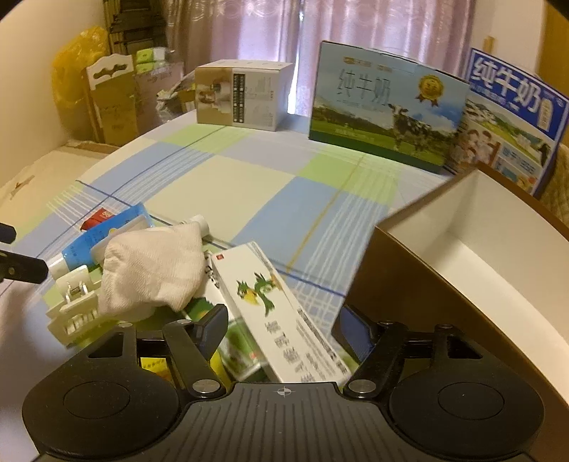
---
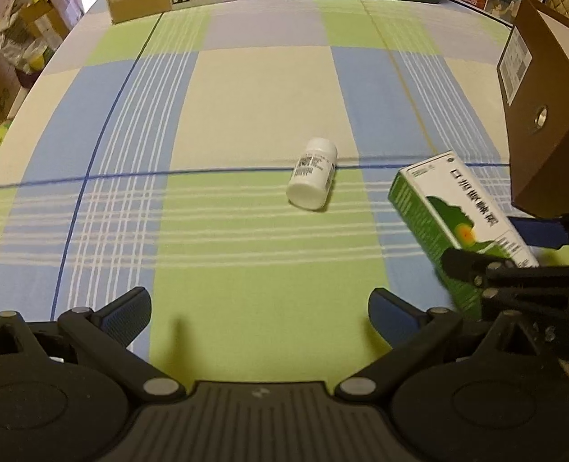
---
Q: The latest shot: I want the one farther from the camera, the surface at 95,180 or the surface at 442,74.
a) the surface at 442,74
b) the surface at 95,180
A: a)
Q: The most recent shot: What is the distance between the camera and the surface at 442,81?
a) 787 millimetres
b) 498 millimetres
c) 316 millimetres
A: c)
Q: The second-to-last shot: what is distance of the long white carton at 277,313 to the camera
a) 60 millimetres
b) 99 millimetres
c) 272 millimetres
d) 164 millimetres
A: d)
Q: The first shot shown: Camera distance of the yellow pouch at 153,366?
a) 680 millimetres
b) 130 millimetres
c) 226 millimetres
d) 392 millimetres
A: b)
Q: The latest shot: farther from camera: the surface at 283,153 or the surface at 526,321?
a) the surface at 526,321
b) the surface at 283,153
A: b)
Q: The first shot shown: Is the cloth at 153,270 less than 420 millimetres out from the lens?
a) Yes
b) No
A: a)
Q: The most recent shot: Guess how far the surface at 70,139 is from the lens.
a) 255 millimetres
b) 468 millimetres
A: a)
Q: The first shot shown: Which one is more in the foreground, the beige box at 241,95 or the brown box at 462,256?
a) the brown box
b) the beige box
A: a)
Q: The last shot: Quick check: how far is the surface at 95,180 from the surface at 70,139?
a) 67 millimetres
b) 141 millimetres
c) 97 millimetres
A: a)
